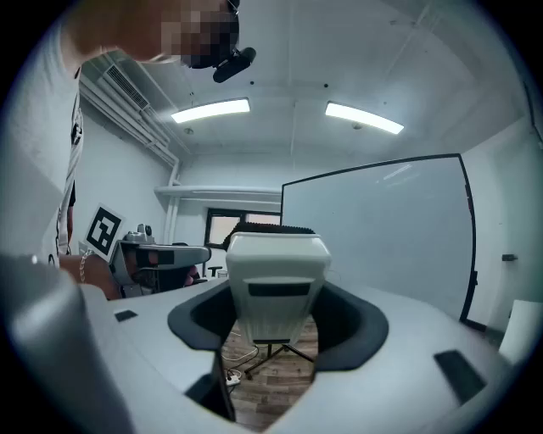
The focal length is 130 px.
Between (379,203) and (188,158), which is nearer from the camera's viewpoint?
(379,203)

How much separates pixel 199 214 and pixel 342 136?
3580 mm

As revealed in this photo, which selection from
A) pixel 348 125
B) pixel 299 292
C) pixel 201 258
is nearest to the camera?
pixel 299 292

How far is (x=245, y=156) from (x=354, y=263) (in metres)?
2.953

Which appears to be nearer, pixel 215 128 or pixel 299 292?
pixel 299 292

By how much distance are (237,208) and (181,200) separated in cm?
145.6

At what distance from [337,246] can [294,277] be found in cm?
71.5

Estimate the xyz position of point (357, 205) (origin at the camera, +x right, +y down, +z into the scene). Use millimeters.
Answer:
(459, -57, 626)

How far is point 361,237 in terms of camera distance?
587 millimetres

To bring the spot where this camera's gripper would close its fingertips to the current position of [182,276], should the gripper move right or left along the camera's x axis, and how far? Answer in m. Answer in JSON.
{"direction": "left", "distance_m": 0.137}

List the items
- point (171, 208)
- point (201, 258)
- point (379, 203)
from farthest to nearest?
point (171, 208), point (379, 203), point (201, 258)

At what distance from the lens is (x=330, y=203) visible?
73.9 centimetres

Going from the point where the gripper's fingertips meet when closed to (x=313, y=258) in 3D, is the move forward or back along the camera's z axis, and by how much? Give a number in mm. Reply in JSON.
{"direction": "back", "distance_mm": 46}

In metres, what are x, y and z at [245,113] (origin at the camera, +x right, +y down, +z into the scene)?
(-0.487, -1.800, 1.860)

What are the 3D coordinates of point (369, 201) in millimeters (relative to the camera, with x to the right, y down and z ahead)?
(507, -78, 584)

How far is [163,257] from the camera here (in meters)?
0.134

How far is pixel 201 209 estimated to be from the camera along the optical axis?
2776mm

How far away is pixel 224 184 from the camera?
8.814 feet

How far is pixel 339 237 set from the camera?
671 mm

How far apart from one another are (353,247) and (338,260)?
108 mm

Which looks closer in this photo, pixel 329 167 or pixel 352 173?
pixel 352 173

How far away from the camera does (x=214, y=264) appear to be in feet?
9.163

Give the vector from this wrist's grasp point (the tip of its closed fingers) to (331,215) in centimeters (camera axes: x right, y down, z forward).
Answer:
(35.2, -5.4, 61.9)

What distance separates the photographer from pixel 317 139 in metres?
2.421

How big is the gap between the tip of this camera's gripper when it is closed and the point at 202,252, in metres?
0.112

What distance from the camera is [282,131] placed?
2289 millimetres

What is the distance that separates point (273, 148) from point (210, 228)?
241.9 centimetres
